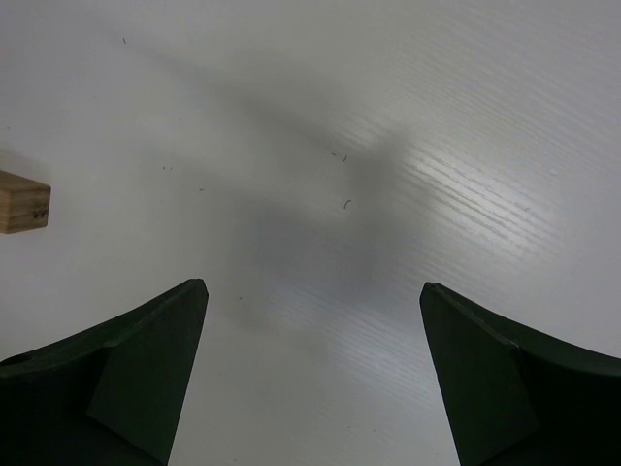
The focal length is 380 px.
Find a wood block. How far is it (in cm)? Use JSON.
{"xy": [24, 198], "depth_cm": 23.9}
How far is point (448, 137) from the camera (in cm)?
21.0
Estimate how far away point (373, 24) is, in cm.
20.6
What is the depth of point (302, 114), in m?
0.220
